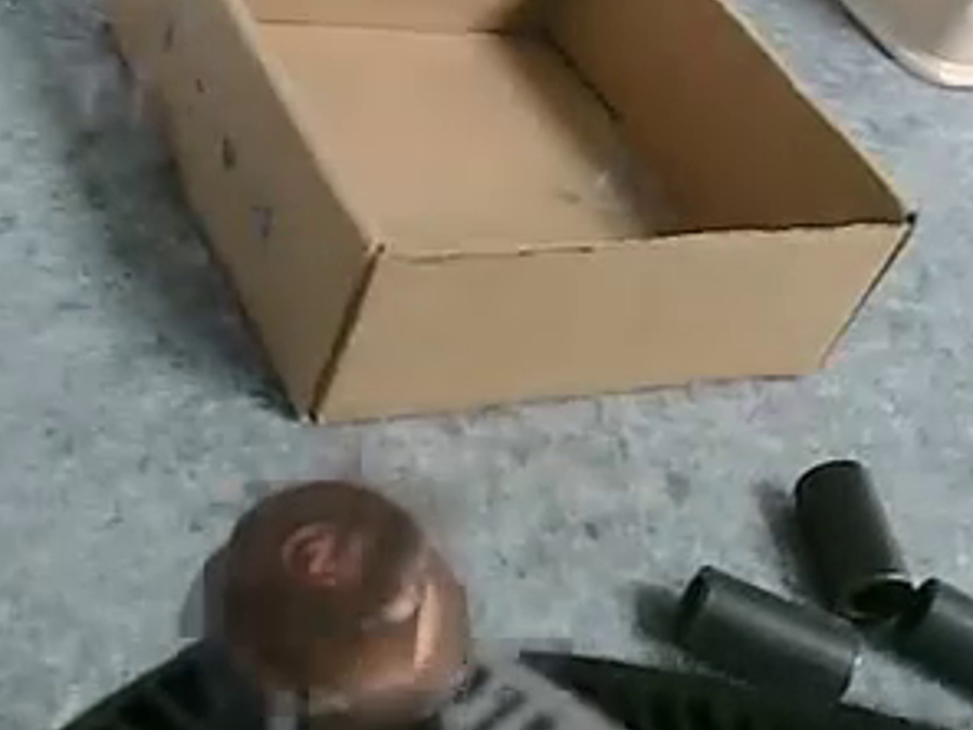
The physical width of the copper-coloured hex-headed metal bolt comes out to 20 millimeters.
